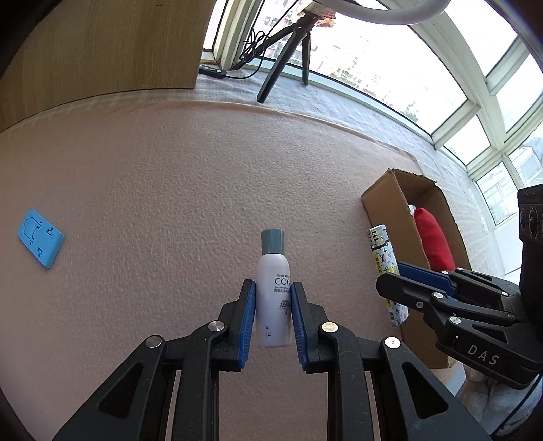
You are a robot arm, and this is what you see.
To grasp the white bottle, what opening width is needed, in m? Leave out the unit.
0.019

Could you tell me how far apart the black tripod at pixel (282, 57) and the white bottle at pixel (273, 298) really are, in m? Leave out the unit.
0.353

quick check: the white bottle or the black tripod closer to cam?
white bottle

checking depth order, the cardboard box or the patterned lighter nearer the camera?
patterned lighter

